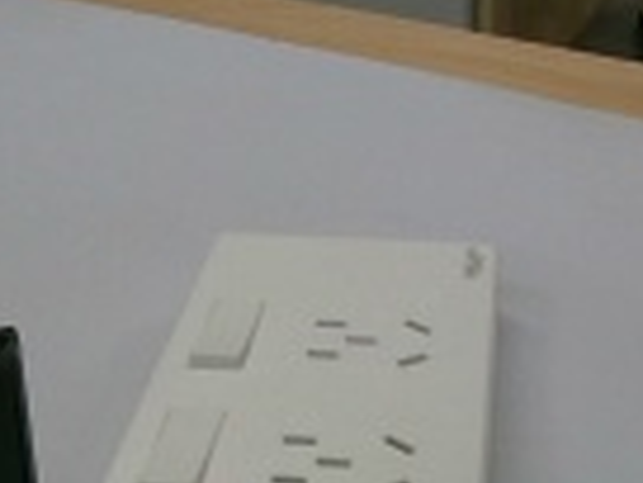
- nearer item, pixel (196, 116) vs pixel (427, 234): pixel (427, 234)
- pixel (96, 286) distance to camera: 33.8 cm
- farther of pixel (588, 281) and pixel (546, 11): pixel (546, 11)
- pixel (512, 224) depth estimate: 35.2 cm
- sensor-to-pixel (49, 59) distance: 49.3 cm
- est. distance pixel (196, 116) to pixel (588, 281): 18.9 cm
